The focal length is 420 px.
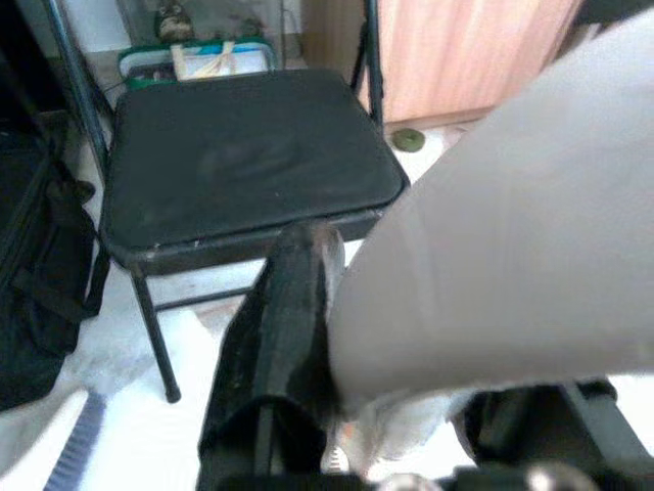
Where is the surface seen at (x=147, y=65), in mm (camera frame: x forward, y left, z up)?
(1073, 466, 457)

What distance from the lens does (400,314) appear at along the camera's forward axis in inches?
2.63

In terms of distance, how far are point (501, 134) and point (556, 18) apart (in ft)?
4.111

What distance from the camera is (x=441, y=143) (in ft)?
3.901

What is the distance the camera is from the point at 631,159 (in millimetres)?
51

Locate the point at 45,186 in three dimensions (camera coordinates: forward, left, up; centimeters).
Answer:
(78.9, 53.7, 10.6)

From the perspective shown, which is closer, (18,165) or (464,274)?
(464,274)

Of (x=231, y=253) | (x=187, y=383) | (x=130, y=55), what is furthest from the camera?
(x=130, y=55)

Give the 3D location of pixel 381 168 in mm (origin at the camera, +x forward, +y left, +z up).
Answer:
(539, -70, 96)

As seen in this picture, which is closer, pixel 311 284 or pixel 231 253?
pixel 311 284

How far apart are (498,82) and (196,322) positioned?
1.014m

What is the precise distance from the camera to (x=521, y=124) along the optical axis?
0.208ft

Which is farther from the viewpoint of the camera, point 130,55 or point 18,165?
point 130,55

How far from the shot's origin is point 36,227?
2.408 feet

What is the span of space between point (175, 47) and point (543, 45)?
3.176ft

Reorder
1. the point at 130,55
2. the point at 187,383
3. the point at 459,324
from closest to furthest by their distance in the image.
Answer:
the point at 459,324 < the point at 187,383 < the point at 130,55

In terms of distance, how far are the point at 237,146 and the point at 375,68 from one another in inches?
9.80

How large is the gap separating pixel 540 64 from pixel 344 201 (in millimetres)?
981

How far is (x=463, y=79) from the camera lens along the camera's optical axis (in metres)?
1.114

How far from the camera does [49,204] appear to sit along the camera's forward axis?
784 mm

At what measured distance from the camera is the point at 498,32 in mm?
1027

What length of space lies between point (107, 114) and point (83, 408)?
0.505 m

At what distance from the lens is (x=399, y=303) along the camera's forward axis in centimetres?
6.8
